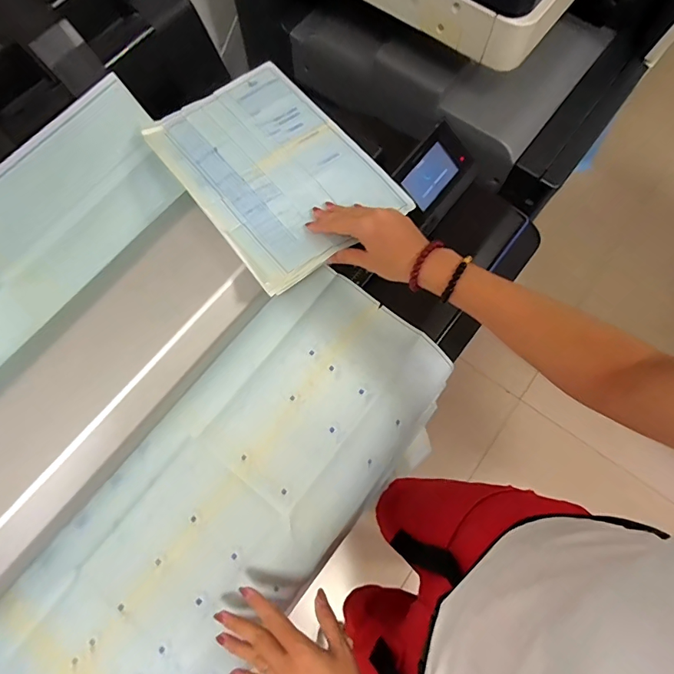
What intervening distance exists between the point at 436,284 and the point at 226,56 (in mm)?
1017

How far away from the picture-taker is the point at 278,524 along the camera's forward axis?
540 mm

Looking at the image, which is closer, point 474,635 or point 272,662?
point 474,635

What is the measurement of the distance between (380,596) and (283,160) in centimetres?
79.4

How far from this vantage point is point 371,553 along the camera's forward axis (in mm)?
1333

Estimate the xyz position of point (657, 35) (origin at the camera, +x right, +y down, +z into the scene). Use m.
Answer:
(0.626, -0.589, 0.857)

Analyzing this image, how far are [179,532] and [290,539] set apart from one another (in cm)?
13.5

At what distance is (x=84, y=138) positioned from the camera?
23.53 inches

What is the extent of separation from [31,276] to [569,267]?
2.096 metres

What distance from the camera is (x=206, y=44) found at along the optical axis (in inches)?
27.31

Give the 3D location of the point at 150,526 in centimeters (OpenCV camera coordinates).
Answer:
(-22.8, 23.1, 53.4)

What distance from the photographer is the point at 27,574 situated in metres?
0.522

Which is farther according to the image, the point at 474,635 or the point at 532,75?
the point at 532,75

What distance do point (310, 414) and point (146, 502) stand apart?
9.04 inches

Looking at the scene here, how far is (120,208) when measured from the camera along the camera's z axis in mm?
650

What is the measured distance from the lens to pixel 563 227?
199.0 cm

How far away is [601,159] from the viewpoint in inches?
72.21

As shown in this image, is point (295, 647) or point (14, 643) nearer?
point (295, 647)

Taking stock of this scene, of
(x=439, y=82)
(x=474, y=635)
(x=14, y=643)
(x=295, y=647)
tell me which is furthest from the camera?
(x=439, y=82)

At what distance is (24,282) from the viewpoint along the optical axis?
0.587m

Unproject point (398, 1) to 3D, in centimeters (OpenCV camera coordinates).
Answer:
(9.5, -52.0, 68.0)

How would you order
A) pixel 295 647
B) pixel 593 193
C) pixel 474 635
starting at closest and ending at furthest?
pixel 474 635 → pixel 295 647 → pixel 593 193

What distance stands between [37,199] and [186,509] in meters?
0.449
